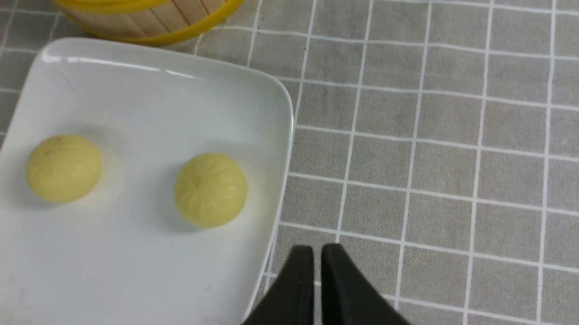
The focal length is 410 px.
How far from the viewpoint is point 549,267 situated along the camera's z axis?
11.59 inches

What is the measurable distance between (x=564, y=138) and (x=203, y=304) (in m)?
0.302

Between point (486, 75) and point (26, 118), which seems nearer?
point (486, 75)

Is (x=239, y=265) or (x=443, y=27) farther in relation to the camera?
(x=443, y=27)

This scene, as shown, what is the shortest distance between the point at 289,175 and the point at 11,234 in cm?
23.9

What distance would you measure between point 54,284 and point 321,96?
0.265 meters

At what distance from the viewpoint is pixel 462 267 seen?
0.300 meters

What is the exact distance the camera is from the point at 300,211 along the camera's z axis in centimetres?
32.4

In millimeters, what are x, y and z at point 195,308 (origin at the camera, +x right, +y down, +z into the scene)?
(-79, 106, 315)

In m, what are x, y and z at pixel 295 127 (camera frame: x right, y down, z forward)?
(-0.003, -0.035, 0.339)

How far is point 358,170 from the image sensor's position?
0.325 meters

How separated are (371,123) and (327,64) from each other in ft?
0.210

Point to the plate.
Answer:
[135, 90]

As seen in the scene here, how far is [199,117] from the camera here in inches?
13.63

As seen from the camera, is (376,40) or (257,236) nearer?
(257,236)

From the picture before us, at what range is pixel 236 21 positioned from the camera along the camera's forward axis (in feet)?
1.198

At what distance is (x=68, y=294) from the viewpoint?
33.0cm

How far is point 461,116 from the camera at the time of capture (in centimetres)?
32.4
